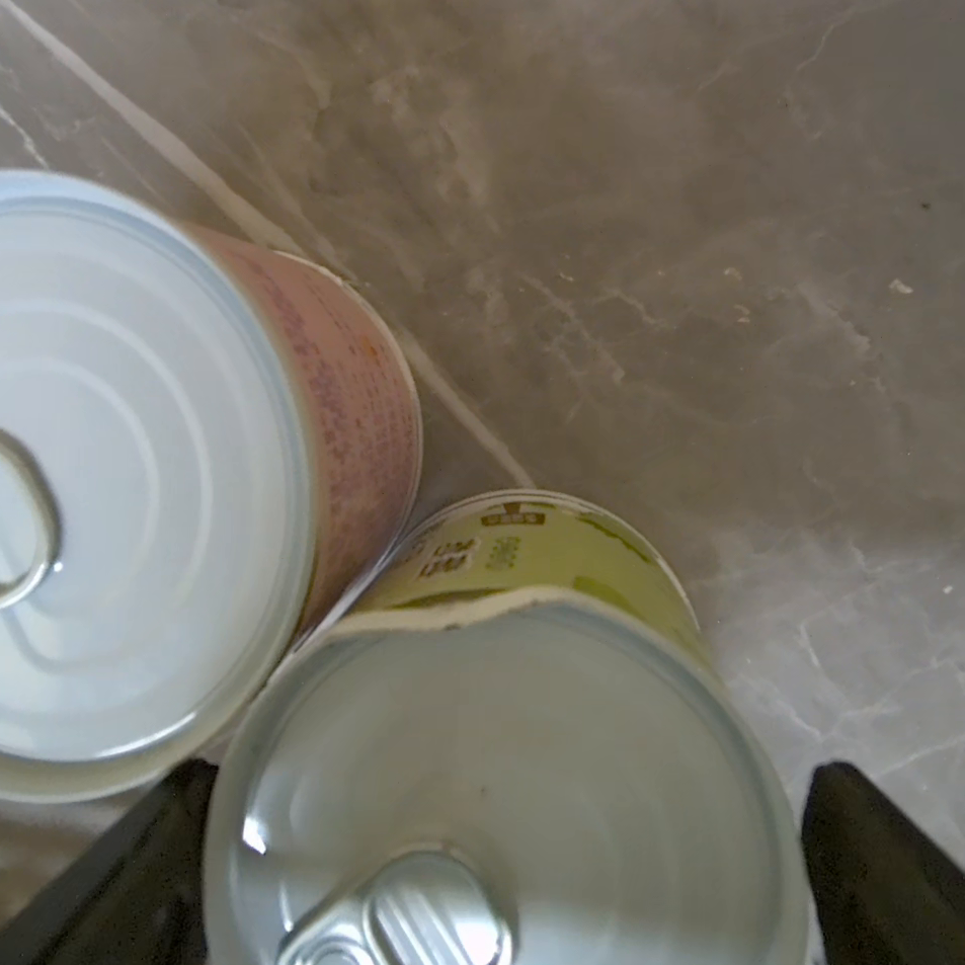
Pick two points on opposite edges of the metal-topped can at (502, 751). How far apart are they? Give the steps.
True size ≈ 6.5 cm
Edge pixels: (228, 751), (761, 751)
Size in the image = 761 − 228 = 533 px
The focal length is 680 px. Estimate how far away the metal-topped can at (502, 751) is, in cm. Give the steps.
Depth = focal length × true size ÷ size in the image = 680 × 6.5 ÷ 533 = 8.3 cm
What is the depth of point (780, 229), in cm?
14.0
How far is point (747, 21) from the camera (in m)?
0.14
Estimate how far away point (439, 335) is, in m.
0.15
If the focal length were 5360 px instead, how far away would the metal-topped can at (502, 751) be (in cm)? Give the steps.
Depth = focal length × true size ÷ size in the image = 5360 × 6.5 ÷ 533 = 65.4 cm
